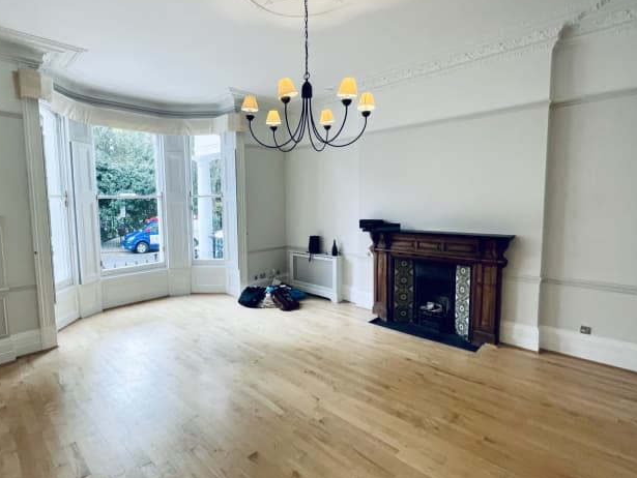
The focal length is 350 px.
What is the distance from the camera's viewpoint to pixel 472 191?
4.01 meters

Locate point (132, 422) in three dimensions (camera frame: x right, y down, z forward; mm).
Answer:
(-1337, 1308, 2394)

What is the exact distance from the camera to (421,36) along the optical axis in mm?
3431

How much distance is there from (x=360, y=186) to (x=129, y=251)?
3.55m

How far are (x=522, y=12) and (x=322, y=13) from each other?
1701mm

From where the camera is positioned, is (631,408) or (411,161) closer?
(631,408)

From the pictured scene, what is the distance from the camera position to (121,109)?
4594 mm

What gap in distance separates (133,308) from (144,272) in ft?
1.92

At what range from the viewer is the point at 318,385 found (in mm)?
2996

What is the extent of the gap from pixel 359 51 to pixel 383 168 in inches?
58.0

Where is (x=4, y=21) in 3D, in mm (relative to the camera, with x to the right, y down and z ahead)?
(-2634, -1830, 2621)

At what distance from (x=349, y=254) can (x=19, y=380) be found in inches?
160

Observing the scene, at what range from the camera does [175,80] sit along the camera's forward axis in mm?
4172

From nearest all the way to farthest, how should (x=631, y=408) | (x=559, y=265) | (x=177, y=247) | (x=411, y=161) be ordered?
(x=631, y=408) → (x=559, y=265) → (x=411, y=161) → (x=177, y=247)

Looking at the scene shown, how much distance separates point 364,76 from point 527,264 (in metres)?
2.84

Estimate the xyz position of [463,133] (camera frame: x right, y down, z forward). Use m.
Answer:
(1.56, -1.16, 4.01)

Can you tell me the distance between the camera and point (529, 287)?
3776 mm

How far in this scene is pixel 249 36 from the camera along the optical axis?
321 centimetres

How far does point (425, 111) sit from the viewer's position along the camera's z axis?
419cm

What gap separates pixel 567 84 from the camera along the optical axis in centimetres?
348

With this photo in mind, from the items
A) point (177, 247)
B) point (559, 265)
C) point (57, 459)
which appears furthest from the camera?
point (177, 247)

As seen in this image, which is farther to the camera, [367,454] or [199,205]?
[199,205]

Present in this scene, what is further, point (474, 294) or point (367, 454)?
point (474, 294)
